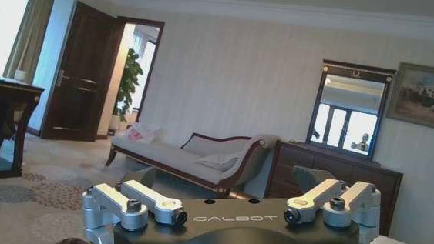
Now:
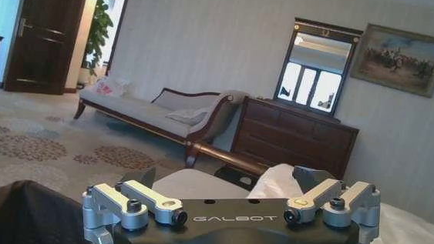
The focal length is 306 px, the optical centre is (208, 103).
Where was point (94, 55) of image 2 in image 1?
[124, 102]
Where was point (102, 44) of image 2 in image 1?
[133, 91]
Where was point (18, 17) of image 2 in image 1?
[58, 69]
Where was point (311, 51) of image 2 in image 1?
[342, 92]
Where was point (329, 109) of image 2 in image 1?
[366, 152]
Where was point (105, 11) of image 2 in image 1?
[136, 61]
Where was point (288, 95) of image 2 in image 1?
[318, 137]
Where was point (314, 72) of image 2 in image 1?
[344, 113]
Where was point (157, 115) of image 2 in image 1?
[188, 161]
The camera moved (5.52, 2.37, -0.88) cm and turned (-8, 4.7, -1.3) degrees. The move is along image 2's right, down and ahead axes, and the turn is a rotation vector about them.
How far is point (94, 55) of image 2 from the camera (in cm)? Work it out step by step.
In image 1: (124, 102)
Lens distortion: small
With the camera's turn undone = (124, 102) rotated by (8, -4.7, 1.3) degrees = (96, 56)
Parallax in x = 96 - 94 = 2 px, too small to triangulate
Depth ≈ 544.9 cm
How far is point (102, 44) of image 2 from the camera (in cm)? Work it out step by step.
In image 1: (133, 91)
Lens distortion: small
With the camera's turn undone = (133, 91) rotated by (8, -4.7, 1.3) degrees = (105, 45)
Parallax in x = 105 - 102 = 3 px, too small to triangulate
Depth ≈ 533.6 cm
